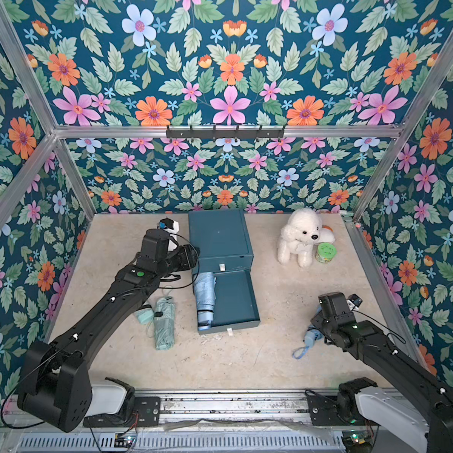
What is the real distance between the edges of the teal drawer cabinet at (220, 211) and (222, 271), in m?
0.21
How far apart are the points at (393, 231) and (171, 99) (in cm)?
91.8
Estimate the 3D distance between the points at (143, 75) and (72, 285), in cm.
74.6
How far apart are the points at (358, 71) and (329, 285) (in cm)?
68.7
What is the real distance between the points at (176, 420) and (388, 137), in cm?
111.0
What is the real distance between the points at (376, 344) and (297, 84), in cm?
74.6
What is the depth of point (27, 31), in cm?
74.3
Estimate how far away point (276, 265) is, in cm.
105.6
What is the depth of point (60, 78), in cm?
83.2
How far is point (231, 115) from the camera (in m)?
0.92
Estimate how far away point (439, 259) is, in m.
0.83
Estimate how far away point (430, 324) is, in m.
0.86
